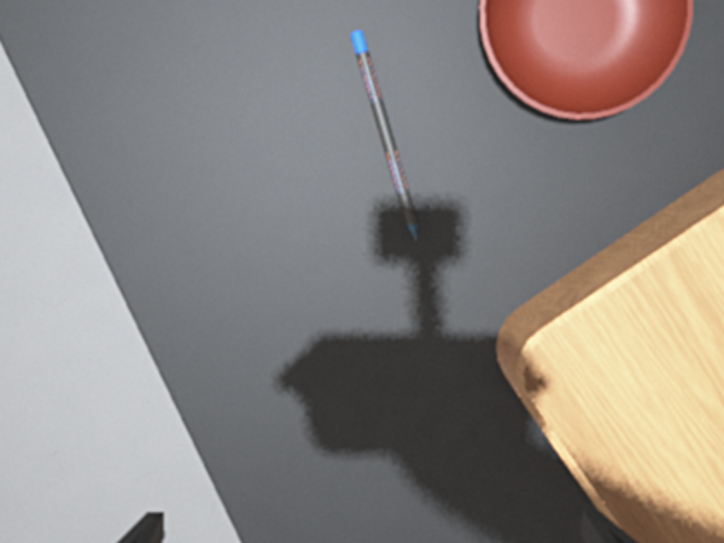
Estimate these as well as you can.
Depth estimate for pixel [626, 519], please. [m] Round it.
0.50 meters

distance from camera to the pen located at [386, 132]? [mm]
449 millimeters

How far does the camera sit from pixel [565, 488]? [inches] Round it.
20 inches

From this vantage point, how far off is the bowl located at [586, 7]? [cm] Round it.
44 centimeters

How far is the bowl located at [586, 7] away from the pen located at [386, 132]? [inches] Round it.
6 inches

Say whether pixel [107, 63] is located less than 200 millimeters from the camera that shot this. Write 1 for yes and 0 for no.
0

